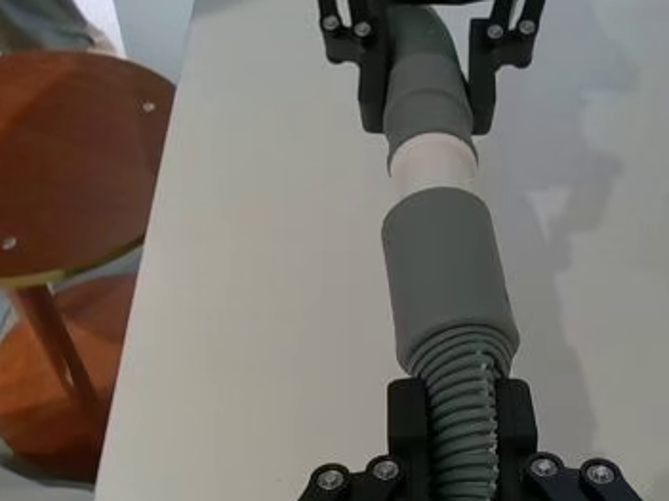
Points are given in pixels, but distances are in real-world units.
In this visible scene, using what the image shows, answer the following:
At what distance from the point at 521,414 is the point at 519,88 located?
0.40m

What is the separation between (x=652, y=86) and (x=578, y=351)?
0.24m

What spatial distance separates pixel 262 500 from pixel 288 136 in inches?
9.79

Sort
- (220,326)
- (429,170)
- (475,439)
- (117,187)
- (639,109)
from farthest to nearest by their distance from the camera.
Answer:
(117,187) > (639,109) > (220,326) > (429,170) > (475,439)

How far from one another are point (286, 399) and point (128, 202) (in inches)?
16.56

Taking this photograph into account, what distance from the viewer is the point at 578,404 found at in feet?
1.12

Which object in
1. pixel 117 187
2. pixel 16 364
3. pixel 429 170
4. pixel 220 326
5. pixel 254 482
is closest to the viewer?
pixel 429 170

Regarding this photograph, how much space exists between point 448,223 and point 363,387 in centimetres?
17.5

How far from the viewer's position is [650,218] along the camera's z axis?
418mm

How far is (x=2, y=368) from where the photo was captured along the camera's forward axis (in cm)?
111.4

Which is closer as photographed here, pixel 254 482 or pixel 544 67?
pixel 254 482

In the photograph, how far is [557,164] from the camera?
45.8cm

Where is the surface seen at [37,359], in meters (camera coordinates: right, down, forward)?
(-0.421, 0.158, 1.117)

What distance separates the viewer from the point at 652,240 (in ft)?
1.33

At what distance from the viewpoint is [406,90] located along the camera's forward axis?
0.826ft

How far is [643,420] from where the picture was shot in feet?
1.08

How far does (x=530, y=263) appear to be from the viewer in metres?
0.41

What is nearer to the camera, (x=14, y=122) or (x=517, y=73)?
(x=517, y=73)

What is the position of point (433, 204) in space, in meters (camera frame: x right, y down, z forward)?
(0.027, -0.012, 0.204)

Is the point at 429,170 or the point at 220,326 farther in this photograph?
the point at 220,326

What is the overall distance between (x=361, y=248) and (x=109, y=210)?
14.78 inches

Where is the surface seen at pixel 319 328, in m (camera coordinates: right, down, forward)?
(-0.007, 0.040, 0.382)

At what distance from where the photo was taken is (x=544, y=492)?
0.14m
